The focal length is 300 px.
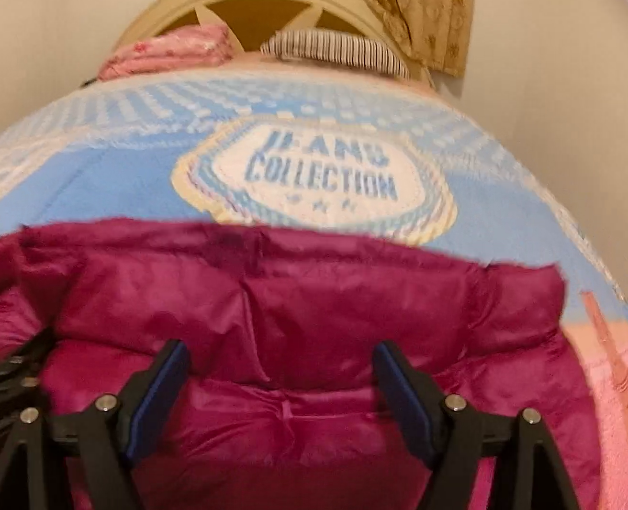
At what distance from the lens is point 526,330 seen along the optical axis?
0.12 metres

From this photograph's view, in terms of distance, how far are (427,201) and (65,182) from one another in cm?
43.7

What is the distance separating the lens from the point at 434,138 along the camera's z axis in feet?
1.66

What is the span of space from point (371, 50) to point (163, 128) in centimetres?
105.9

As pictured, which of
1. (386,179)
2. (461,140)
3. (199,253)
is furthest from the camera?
(461,140)

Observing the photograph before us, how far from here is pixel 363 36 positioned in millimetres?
1196

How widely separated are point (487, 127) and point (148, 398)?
2.07 meters

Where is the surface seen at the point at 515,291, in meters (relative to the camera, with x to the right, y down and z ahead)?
(0.110, 0.018, 0.131)

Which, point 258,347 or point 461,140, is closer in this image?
point 258,347

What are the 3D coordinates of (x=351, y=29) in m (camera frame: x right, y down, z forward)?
(0.232, -1.160, 1.173)

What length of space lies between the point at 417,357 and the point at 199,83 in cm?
81.8

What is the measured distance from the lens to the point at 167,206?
242 mm

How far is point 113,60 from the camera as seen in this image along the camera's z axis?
83.9 centimetres

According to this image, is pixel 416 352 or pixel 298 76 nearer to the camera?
pixel 416 352

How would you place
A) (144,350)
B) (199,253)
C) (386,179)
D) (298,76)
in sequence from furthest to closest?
(298,76), (386,179), (199,253), (144,350)

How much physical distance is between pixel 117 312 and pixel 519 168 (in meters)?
0.73

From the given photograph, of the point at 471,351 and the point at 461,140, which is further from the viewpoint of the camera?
the point at 461,140

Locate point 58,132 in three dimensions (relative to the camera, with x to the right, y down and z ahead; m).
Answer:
(-0.526, -0.272, 0.400)

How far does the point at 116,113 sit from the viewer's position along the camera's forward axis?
1.532 feet

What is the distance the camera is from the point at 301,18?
1141 millimetres

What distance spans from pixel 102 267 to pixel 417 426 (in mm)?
141

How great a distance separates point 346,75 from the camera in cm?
94.6

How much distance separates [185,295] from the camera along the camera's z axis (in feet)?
0.37
